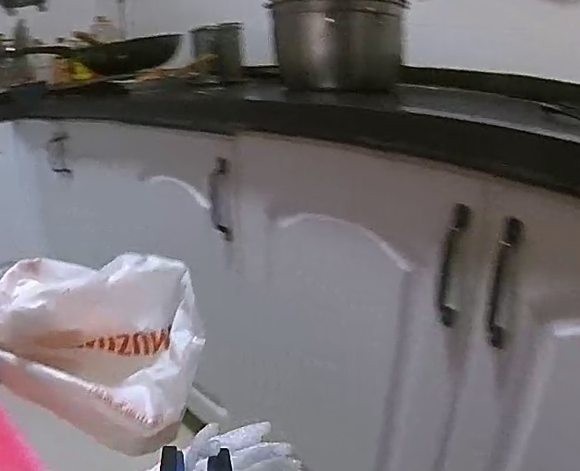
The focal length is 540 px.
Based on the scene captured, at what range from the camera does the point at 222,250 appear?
853 mm

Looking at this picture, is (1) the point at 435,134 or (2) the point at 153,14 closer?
(1) the point at 435,134

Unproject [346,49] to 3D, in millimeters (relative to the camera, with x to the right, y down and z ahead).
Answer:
(96, -293, 813)

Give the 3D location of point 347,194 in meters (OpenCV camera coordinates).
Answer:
(0.067, -0.048, 0.621)

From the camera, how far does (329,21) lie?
0.789 metres

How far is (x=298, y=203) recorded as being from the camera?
0.692m

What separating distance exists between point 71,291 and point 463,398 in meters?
0.483

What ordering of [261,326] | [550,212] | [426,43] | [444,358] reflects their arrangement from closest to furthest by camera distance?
[550,212], [444,358], [261,326], [426,43]

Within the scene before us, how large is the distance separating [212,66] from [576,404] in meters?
1.109

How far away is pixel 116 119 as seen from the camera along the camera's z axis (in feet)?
3.406

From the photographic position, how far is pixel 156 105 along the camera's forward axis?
88.4 cm

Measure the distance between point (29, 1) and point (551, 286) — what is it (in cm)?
233.9

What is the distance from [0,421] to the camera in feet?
1.126

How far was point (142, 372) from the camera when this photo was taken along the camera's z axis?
173 mm

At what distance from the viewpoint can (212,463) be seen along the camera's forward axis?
0.363 ft

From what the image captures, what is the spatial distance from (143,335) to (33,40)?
234.4 centimetres

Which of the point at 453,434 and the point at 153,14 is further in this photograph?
the point at 153,14

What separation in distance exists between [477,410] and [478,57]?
0.765m

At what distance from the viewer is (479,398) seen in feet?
1.727

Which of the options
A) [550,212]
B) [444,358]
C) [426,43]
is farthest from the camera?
[426,43]

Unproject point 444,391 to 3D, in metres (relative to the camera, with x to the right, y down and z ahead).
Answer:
(0.175, 0.165, 0.564)

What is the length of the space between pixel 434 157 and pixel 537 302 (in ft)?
0.543

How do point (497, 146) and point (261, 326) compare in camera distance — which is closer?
point (497, 146)
